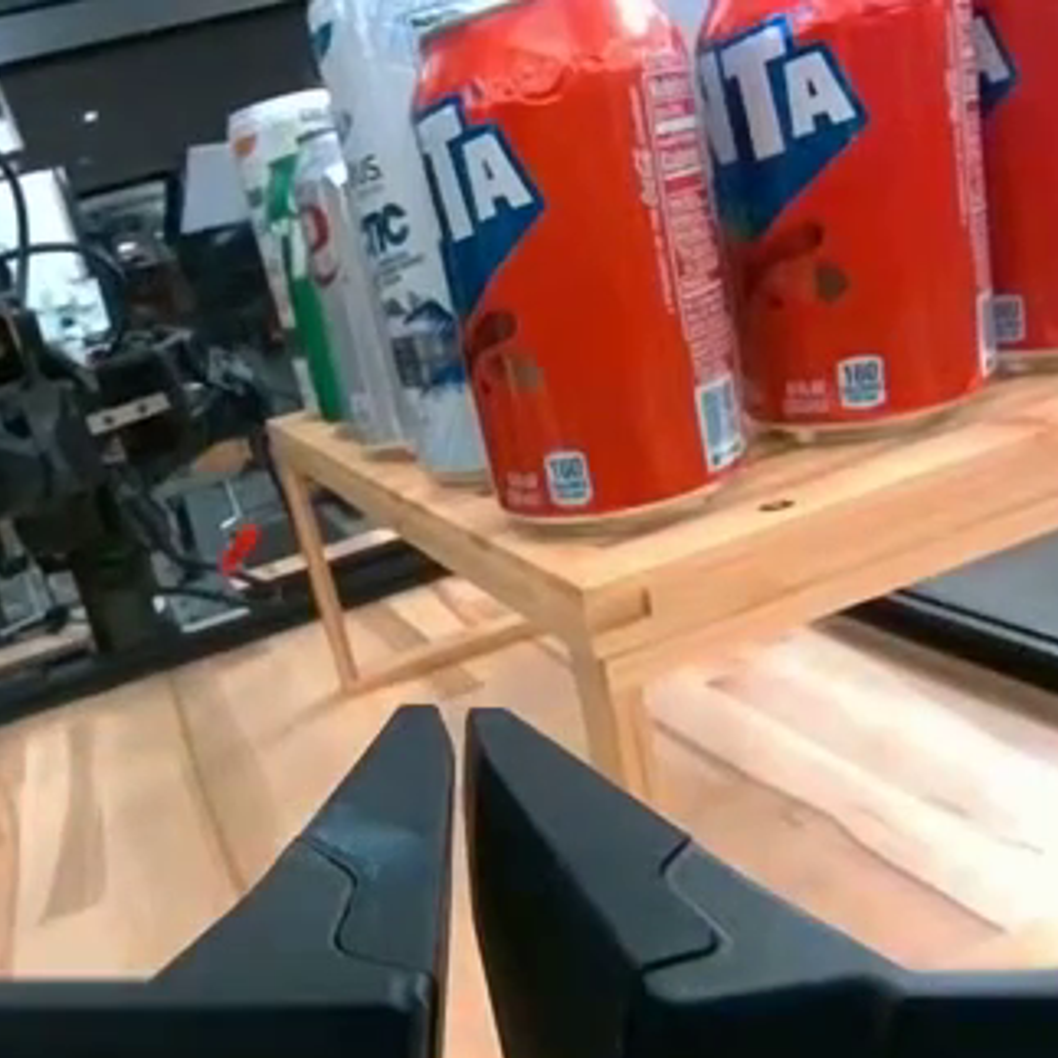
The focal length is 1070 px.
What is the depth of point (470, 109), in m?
0.244
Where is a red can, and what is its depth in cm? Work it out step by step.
Pixel: (558, 103)
Endpoints: (451, 279), (712, 236)
Size in the image = sqrt((712 - 451)**2 + (279 - 236)**2) = 265 px
Physical size ~ 6.3 cm
Depth = focal length * physical size / size in the image = 1070 * 6.3 / 265 = 25.4 cm
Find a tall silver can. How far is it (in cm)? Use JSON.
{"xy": [375, 54], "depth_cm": 30.3}
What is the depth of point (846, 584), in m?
0.250
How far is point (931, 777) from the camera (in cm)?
39.0
